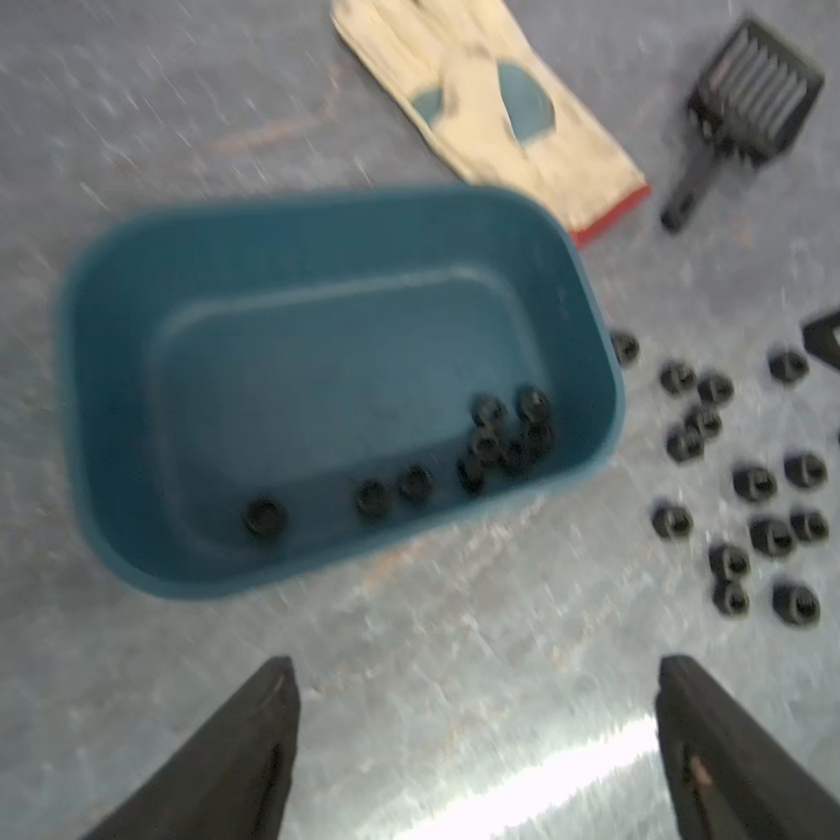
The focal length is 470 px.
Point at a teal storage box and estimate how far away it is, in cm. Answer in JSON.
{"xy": [286, 339], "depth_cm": 27.3}
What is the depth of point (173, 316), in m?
0.256
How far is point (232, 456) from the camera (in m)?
0.249
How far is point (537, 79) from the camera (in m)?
0.377
